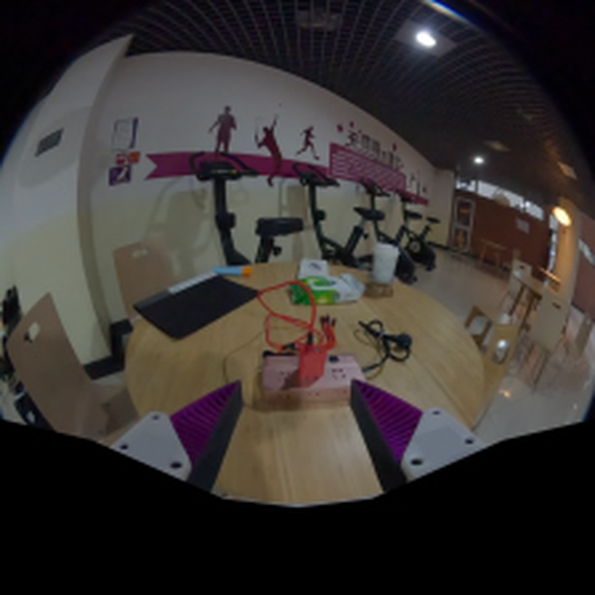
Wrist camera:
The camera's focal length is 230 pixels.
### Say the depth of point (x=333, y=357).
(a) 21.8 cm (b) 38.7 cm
b

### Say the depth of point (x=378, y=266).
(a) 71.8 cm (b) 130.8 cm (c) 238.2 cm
a

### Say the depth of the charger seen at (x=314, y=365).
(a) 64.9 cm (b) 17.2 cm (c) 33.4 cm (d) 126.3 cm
c

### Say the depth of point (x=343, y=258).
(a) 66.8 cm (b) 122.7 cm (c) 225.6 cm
c

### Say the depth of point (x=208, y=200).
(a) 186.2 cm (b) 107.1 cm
a

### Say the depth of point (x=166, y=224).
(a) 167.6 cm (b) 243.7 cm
a

